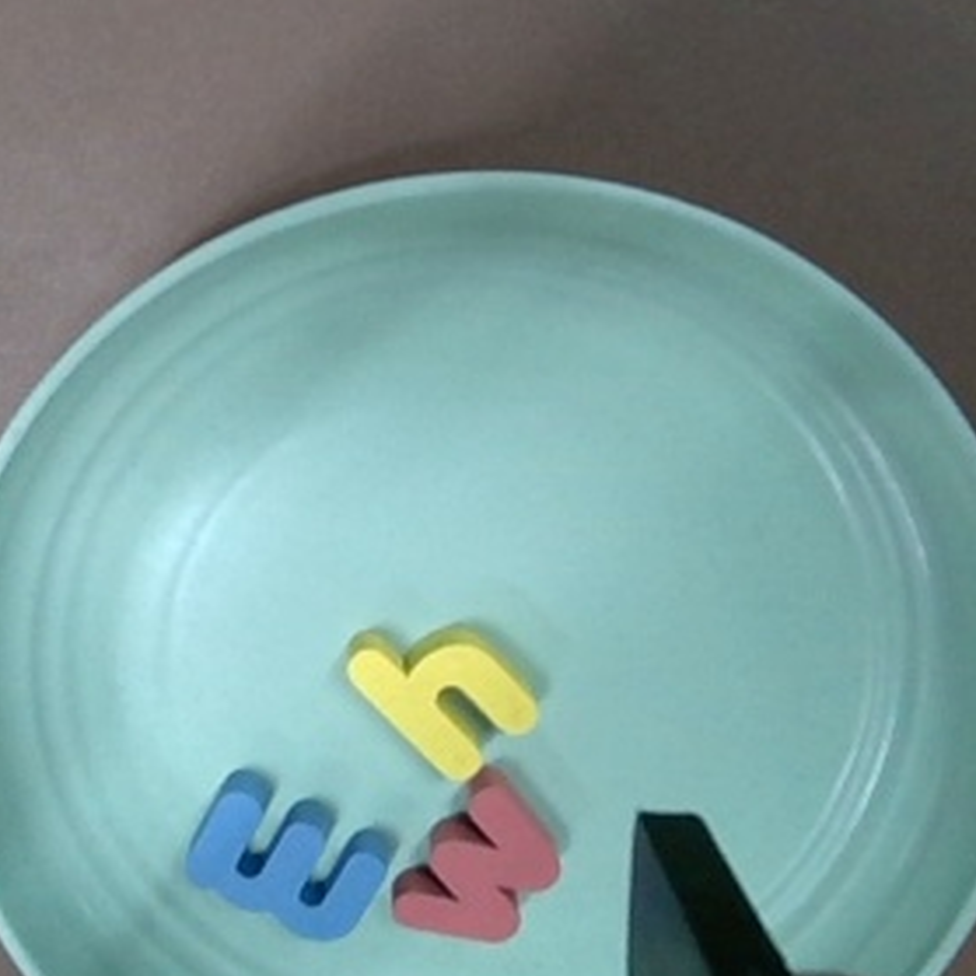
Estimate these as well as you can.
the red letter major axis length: 3 cm.
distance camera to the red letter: 27 cm.
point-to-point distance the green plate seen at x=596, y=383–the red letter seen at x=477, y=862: 10 cm.
